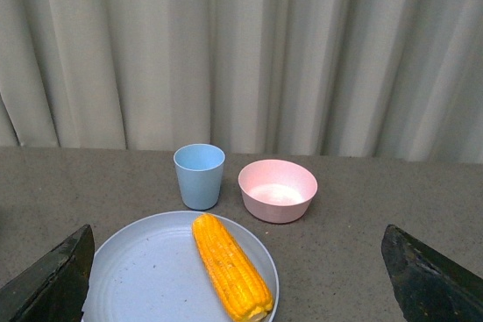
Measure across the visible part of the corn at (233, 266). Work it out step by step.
Physical size ≈ 4.7 cm
Endpoints: (211, 279), (248, 258)
Size in the image = √((248 - 211)² + (279 - 258)²) = 43 px
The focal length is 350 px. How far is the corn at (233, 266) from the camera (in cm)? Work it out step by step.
Depth = focal length · physical size / size in the image = 350 · 4.7 / 43 = 38.3 cm
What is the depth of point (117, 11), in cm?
58.7
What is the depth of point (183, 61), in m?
0.604
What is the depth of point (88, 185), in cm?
60.9
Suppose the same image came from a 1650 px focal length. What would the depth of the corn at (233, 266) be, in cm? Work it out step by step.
Depth = focal length · physical size / size in the image = 1650 · 4.7 / 43 = 180.3 cm
